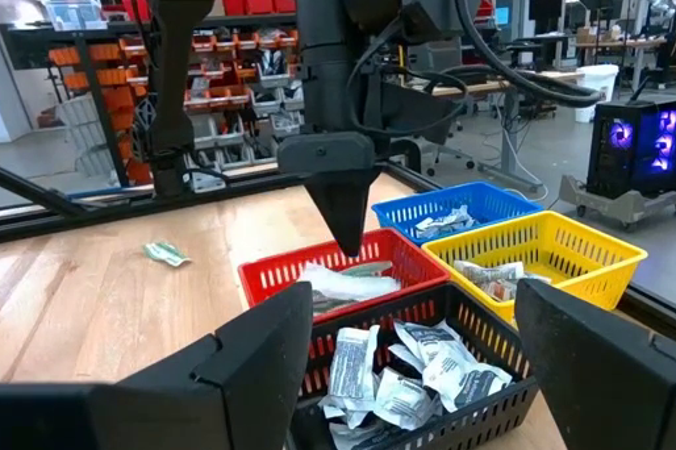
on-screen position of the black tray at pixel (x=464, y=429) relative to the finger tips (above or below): below
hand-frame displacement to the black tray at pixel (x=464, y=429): right by 1.7 in / down by 5.4 in / forward by 3.5 in
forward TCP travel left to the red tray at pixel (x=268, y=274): 9.7 in
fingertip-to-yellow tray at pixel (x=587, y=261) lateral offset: right by 7.3 in
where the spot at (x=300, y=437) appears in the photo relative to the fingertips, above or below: below
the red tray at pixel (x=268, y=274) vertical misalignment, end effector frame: down by 4.7 in
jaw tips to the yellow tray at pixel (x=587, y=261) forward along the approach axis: 10.1 in
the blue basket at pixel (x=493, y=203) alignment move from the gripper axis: right by 5.2 in / down by 3.8 in
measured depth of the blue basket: 19.8 in
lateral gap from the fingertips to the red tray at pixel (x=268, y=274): left by 4.0 in
